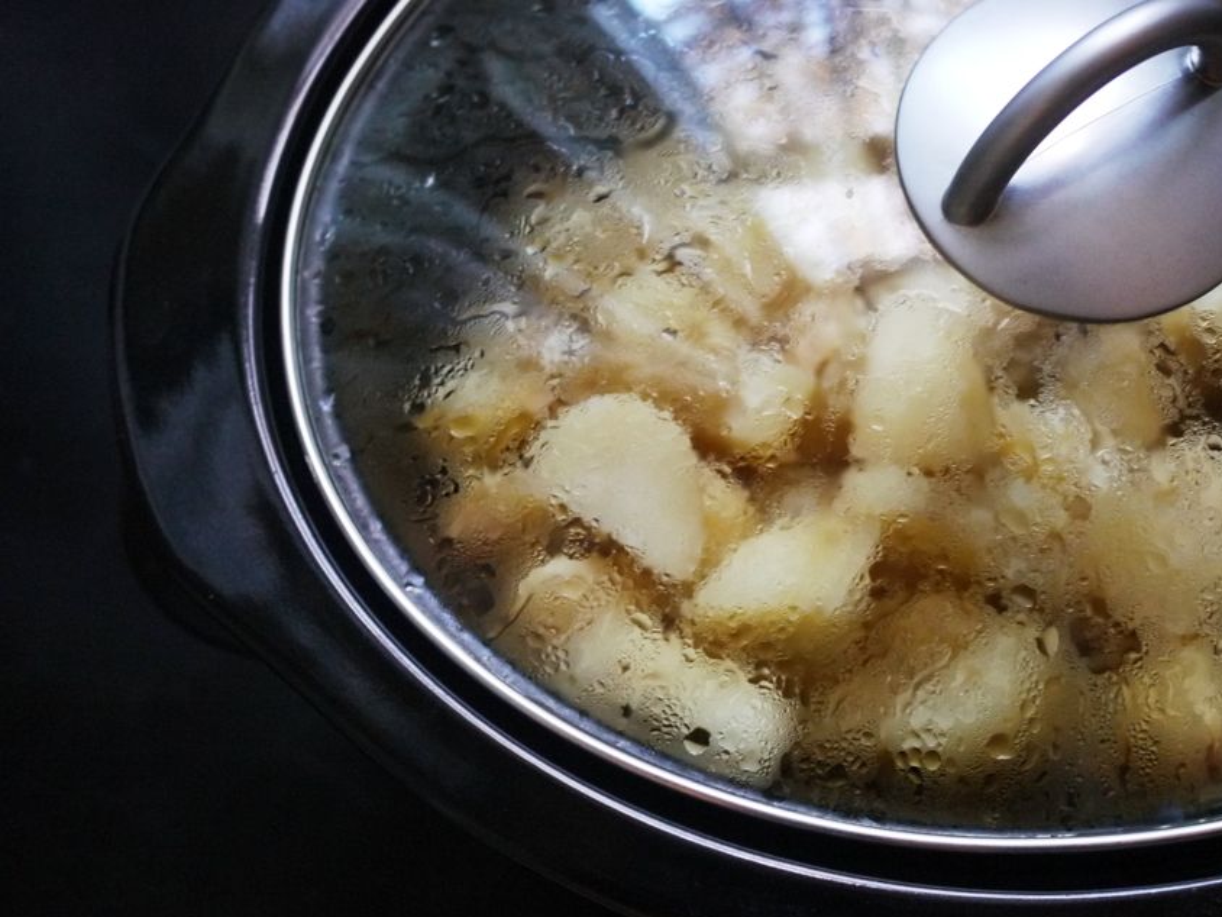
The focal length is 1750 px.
### distance from camera to the diced potato at (646,674)?
approximately 27.1 centimetres

### distance from camera to the spot at (707,64)?
approximately 29.6 centimetres

### distance from camera to the spot at (902,287)?
approximately 27.6 centimetres

### distance from camera to the spot at (1214,148)?
approximately 26.4 centimetres

### distance from camera to the spot at (721,29)?
approximately 29.9 centimetres

### Tell me how far it is between the diced potato at (646,674) and the spot at (721,29).
approximately 11.1 centimetres

